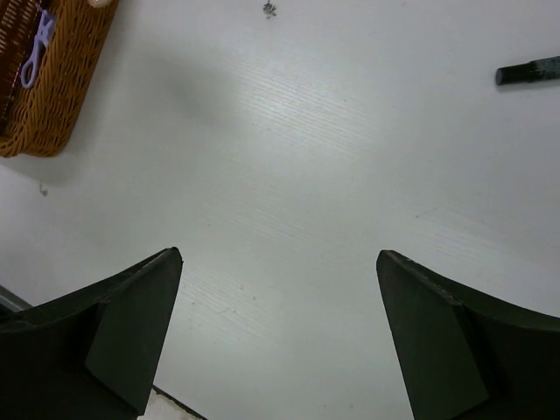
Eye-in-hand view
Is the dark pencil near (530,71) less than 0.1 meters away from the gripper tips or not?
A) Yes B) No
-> B
